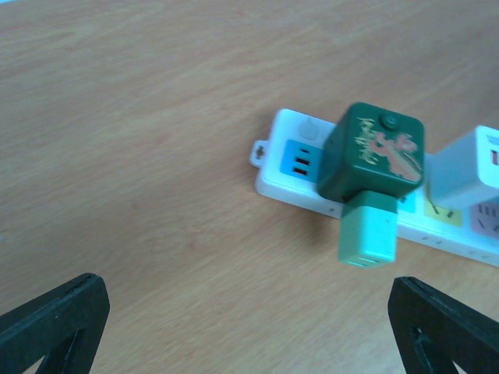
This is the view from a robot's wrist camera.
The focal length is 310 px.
<question>If a hook dragged the dark green cube at (373, 153) horizontally until it lined up with the picture's centre, would it move right or left?
(A) right
(B) left</question>
<answer>B</answer>
<question>If I nudge the dark green cube at (373, 153) horizontally to decrease its separation from the gripper, does it move right or left?
(A) left
(B) right</question>
<answer>A</answer>
